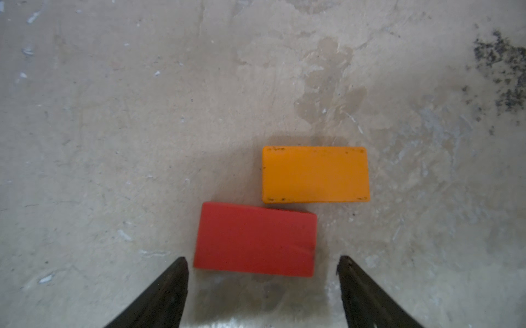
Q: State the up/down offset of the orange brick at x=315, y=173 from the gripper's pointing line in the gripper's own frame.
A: up by 3.8 centimeters
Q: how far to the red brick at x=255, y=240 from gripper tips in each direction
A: left by 0.3 centimeters, then up by 1.3 centimeters, then forward by 0.5 centimeters
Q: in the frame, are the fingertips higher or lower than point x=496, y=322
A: higher
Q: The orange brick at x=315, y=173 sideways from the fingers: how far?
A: right by 2.9 centimeters
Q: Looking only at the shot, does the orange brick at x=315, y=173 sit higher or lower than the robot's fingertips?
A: higher
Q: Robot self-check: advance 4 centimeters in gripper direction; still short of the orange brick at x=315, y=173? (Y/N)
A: N
